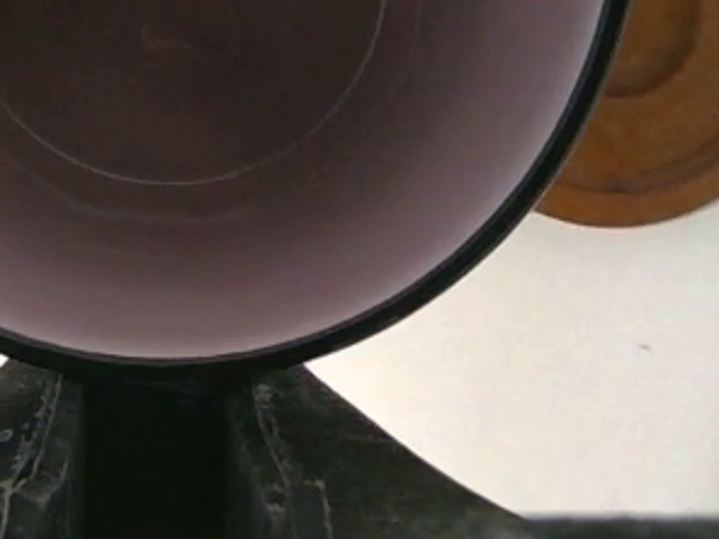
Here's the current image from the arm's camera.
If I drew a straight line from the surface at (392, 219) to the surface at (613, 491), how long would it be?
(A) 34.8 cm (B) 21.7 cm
(B)
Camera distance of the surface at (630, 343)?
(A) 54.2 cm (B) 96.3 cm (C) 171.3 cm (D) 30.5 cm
(D)
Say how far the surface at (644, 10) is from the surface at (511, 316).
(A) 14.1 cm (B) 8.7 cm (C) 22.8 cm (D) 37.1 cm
(B)
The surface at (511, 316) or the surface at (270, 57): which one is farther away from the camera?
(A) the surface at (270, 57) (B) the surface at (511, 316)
(B)
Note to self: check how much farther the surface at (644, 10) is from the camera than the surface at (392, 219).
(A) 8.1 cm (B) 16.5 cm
(B)
